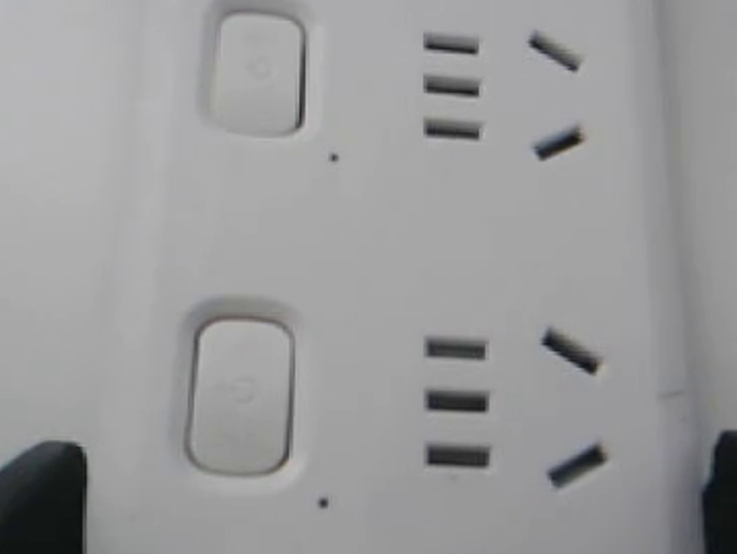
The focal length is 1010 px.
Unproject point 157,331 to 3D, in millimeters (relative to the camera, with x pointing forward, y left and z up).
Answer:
(117, 24, -6)

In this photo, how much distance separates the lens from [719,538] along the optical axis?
11.3cm

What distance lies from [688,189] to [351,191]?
6.8 cm

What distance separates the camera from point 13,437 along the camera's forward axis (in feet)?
0.452

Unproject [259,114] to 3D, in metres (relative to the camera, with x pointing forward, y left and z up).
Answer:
(0.128, 0.014, 0.020)

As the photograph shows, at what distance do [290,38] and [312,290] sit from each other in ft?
0.113

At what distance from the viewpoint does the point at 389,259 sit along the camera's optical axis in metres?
0.124

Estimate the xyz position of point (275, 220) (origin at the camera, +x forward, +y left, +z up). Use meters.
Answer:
(0.124, 0.011, 0.007)

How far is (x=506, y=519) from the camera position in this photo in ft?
0.377

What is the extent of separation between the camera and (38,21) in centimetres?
15.8

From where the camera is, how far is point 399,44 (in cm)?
13.4

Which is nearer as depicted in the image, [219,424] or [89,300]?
[219,424]

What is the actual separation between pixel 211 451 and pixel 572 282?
0.049m

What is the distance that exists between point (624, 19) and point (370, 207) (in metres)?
0.048

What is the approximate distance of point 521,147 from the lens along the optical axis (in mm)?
132

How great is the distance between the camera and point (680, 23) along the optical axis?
0.580ft

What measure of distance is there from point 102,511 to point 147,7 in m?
0.065

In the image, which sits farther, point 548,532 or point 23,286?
point 23,286

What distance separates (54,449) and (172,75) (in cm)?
4.8

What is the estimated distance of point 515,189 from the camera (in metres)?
0.130
